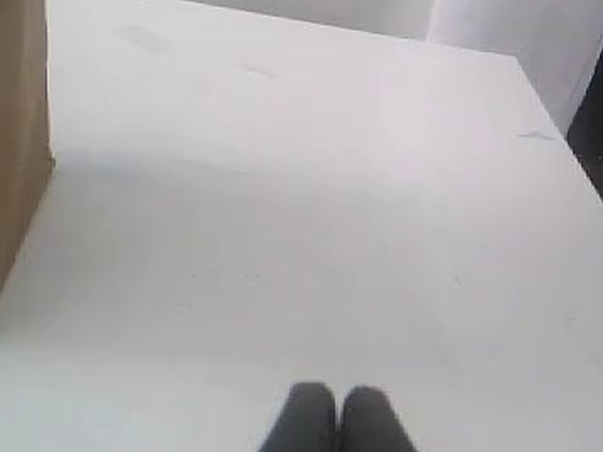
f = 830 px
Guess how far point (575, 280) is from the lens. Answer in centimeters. ~47.3 centimeters
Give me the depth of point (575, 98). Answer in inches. ~33.7 inches
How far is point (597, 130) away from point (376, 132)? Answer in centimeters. ~163.5 centimeters
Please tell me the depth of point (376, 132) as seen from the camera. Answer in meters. ~0.593 meters
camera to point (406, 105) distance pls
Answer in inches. ~25.3 inches
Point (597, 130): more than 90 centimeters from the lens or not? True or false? True
